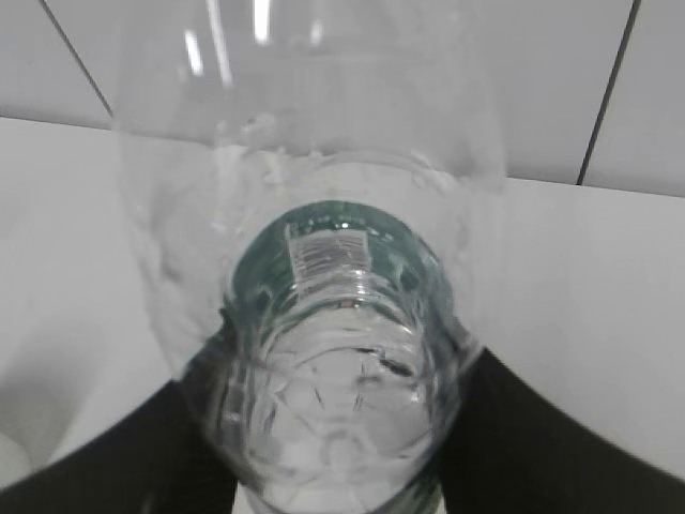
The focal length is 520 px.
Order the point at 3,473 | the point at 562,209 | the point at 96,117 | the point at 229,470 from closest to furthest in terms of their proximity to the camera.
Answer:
1. the point at 229,470
2. the point at 3,473
3. the point at 562,209
4. the point at 96,117

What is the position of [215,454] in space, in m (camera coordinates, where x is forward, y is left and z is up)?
(0.088, 0.022, -0.036)

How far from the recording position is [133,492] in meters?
0.061

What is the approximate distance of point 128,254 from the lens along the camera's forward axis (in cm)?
41.0

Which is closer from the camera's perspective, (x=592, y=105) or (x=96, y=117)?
(x=592, y=105)

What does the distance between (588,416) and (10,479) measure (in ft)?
1.095

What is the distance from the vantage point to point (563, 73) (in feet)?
1.089

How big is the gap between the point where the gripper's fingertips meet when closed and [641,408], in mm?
242

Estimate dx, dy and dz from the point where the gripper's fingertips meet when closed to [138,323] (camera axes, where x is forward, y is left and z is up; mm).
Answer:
(247, 143, -35)

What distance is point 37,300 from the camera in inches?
15.50

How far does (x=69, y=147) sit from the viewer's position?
0.502 m

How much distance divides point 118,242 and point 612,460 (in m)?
0.412

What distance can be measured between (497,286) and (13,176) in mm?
438

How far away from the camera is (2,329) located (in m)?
0.383

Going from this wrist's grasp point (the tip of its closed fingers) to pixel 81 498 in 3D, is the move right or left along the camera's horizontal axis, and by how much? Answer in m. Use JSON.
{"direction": "left", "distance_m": 0.028}

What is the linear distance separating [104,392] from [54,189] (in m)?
0.218

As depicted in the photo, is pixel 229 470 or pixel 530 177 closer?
pixel 229 470

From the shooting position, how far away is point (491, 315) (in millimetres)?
333

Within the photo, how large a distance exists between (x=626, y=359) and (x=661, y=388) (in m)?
0.022

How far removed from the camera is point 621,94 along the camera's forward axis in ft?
1.092

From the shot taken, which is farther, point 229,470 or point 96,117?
point 96,117

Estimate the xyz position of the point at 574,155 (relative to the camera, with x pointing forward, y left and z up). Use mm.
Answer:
(382, -166, 59)

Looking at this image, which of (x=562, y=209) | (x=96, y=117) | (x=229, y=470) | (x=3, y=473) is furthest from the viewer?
(x=96, y=117)

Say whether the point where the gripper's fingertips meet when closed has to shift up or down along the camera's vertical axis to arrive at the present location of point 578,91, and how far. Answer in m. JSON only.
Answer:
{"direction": "up", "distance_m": 0.119}

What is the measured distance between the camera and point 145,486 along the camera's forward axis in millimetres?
62

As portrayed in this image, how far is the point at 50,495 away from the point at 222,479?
3.8cm

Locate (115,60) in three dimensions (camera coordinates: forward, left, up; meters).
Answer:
(0.425, 0.185, 0.142)
